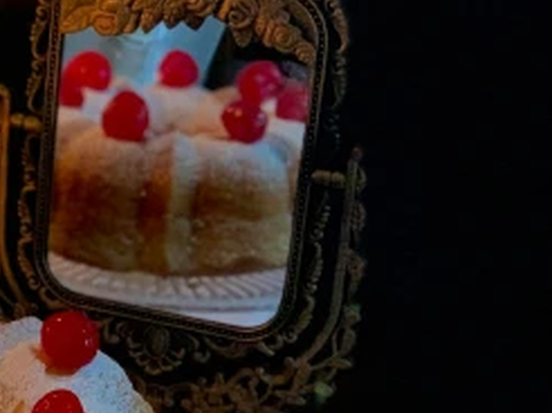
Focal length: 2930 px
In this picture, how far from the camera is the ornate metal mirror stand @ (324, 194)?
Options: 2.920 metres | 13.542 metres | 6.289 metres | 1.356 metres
1.356 metres
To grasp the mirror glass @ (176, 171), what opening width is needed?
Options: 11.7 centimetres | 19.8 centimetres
11.7 centimetres
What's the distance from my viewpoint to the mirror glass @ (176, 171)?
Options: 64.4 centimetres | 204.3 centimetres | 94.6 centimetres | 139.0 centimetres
139.0 centimetres
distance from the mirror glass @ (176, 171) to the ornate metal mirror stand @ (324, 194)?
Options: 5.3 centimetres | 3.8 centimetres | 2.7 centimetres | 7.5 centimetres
7.5 centimetres
